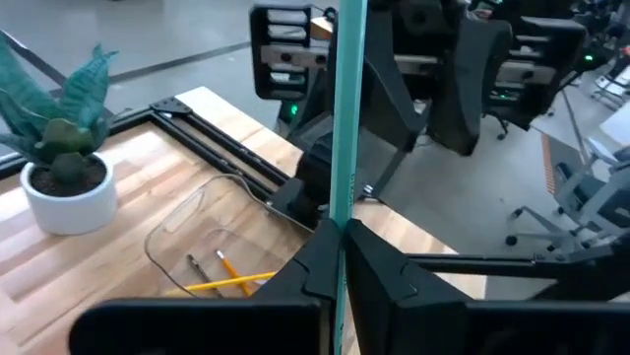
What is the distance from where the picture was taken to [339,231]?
96 millimetres

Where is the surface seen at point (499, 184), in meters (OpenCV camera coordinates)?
(1.581, 0.043, 2.746)

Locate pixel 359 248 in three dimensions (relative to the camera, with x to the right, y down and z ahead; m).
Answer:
(0.011, 0.017, 0.082)

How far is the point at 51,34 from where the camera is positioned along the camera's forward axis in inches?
89.56

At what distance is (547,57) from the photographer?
17.2 cm

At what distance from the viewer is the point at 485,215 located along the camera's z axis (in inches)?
92.28

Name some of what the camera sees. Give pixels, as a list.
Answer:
- clear tray [213,232]

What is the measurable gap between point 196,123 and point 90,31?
8.438ft

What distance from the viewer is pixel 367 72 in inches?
5.71

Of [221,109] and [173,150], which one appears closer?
[173,150]

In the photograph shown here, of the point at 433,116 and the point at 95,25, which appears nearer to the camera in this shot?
the point at 433,116

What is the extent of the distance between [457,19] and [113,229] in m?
0.50

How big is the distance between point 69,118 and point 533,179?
11.622ft

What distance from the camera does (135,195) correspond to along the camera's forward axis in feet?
1.69

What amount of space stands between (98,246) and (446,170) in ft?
8.56

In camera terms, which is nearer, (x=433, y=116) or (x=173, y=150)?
(x=433, y=116)

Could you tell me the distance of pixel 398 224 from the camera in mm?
666

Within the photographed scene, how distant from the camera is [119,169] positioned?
1.771 ft
